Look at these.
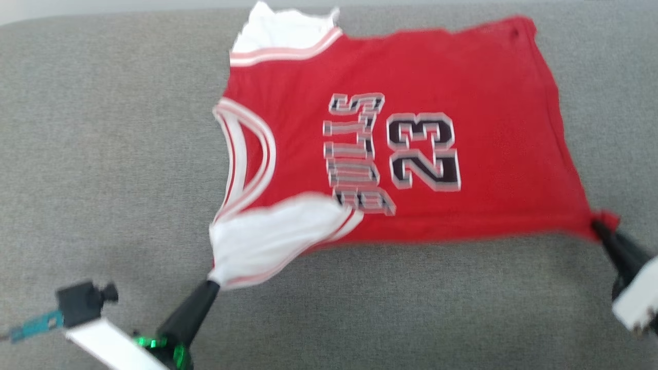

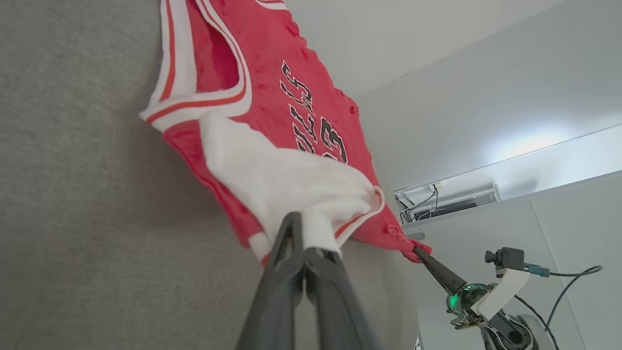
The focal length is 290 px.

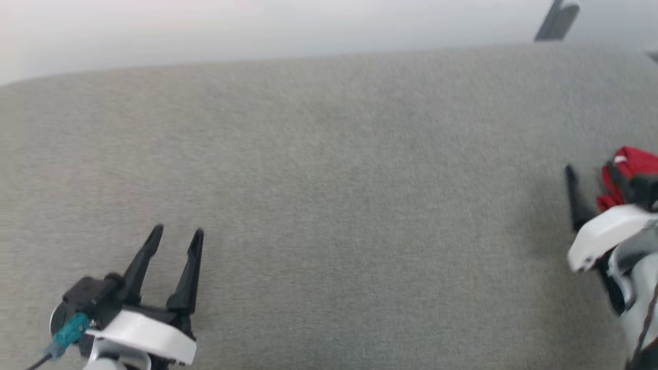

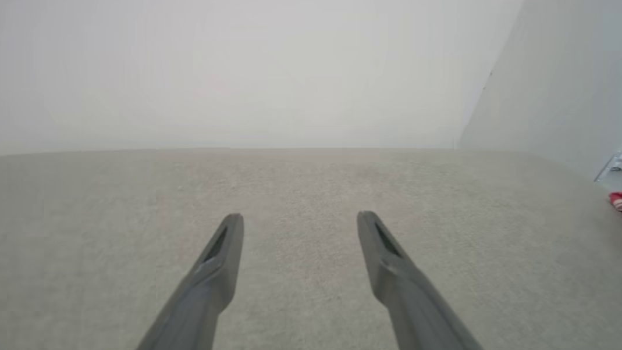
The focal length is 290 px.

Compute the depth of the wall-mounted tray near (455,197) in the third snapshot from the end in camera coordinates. That's 200.9 cm.
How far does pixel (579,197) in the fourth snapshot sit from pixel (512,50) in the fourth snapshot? approx 43.2 cm
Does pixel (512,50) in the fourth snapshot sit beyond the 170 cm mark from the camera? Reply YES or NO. NO
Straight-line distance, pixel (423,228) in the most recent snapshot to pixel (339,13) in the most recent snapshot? Best guess: 42.1 cm.
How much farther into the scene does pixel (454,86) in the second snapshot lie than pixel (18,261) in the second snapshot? 71.3 cm, approximately.
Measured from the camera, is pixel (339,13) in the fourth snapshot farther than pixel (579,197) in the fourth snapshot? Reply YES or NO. YES
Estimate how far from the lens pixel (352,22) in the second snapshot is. 60.7 cm.
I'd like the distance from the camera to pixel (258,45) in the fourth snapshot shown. Pixel (258,45) in the fourth snapshot shown sits about 50.8 cm away.
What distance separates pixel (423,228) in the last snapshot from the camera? Its depth is about 29.6 cm.
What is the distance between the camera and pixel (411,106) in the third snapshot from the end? I'd say 87.4 cm.
